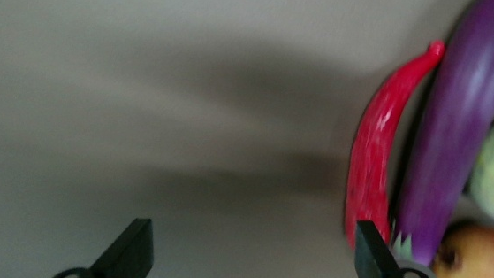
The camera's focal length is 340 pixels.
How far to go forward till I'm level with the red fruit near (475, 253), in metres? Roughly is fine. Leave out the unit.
0.06
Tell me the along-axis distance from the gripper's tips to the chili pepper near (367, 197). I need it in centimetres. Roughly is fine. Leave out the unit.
7
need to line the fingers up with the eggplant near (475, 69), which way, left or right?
right
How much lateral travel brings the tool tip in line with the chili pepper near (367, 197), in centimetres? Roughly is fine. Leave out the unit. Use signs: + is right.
7
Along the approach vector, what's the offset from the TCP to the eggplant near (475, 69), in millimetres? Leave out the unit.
41
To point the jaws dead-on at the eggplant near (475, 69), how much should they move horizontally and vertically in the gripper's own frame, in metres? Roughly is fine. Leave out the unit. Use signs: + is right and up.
(0.13, 0.08)
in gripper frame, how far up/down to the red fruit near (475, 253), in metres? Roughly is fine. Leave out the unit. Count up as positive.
-0.05
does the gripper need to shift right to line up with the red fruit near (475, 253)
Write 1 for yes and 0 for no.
1
